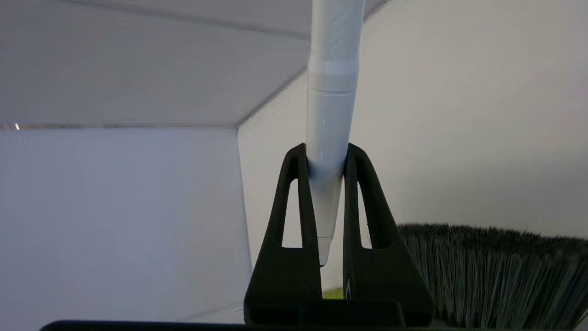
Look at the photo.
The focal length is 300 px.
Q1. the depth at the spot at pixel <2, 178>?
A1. The spot at pixel <2, 178> appears at a camera distance of 50.1 centimeters.

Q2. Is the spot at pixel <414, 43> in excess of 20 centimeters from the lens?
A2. yep

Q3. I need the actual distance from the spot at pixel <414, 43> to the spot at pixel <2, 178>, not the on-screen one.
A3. Between the spot at pixel <414, 43> and the spot at pixel <2, 178>, the distance is 66.7 centimeters.

